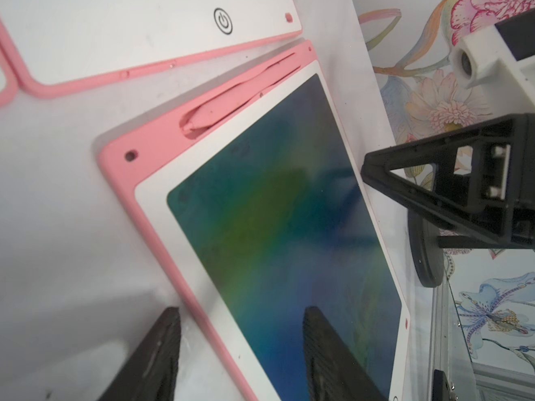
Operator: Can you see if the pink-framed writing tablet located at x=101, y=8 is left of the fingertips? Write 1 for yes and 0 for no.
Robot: 1
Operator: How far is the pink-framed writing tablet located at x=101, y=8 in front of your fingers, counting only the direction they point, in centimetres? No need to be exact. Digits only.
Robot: 4
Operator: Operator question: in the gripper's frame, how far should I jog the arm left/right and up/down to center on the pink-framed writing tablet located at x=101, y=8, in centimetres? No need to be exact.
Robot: 5 left and 9 up
